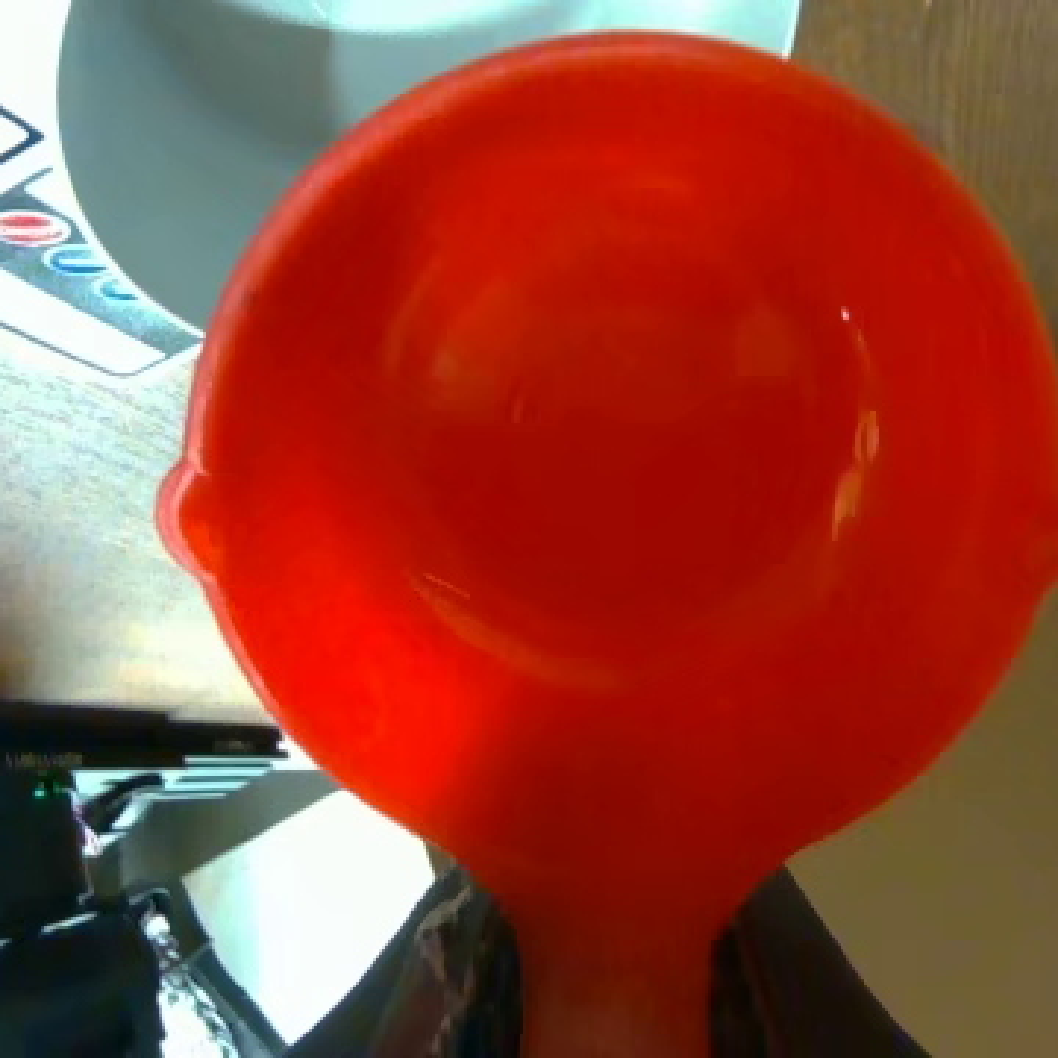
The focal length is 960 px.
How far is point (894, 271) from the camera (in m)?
0.073
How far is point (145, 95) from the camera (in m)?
0.163
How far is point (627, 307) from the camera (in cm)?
8.6
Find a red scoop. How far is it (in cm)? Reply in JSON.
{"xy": [624, 512], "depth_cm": 8.9}
